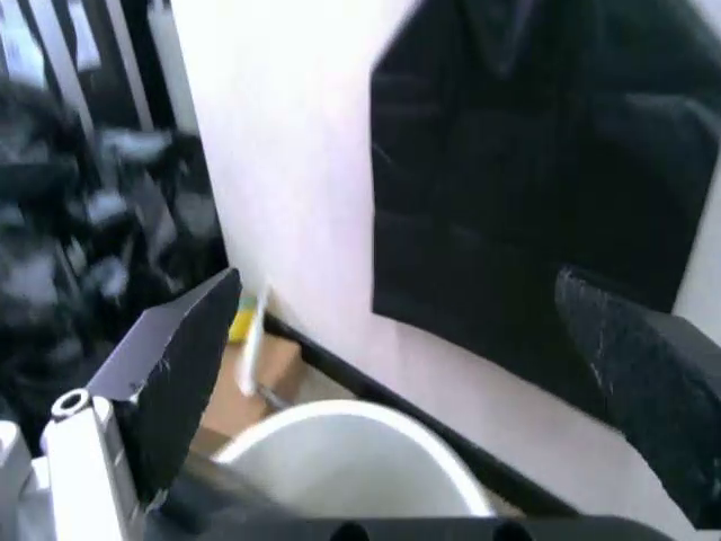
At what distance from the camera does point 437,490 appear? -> 0.327 m from the camera.
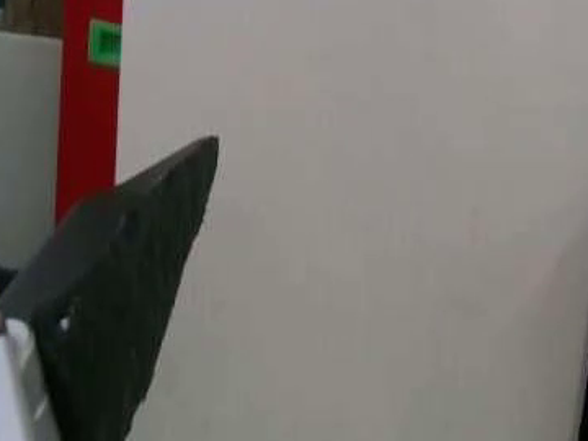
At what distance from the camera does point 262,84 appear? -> 0.491 m from the camera.
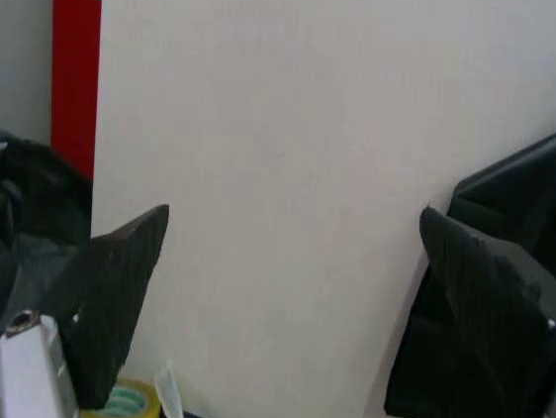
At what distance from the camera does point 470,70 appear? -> 0.371 m from the camera.
